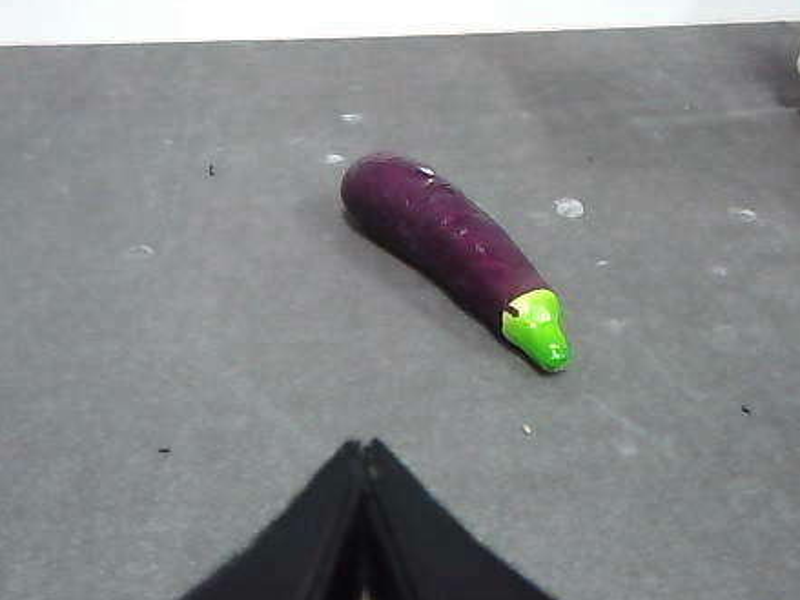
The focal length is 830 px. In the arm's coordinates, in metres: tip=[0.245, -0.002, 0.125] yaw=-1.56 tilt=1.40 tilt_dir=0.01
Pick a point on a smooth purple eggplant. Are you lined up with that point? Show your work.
Smooth purple eggplant: pixel (449, 243)
Going straight down, the gripper lands: below the image
Offset right in the image ≈ 0.038 m
Offset up in the image ≈ 0.239 m
Image right, in the arm's axes = (cos(yaw), sin(yaw)) = (cos(-1.56), sin(-1.56)) = (0.011, -1.000)
Image up, in the arm's axes = (-sin(yaw), cos(yaw)) = (1.000, 0.011)
Move = offset right × image right + offset up × image up = 0.038 × (0.011, -1.000) + 0.239 × (1.000, 0.011) = (0.239, -0.035) m
Goal = tip + move = (0.245, -0.002) + (0.239, -0.035) = (0.484, -0.037) m
Distance to move = √(0.239² + (-0.035)²) = 0.242 m
Lined up (within 0.02 m)? 0.242 ≥ 0.02, so no
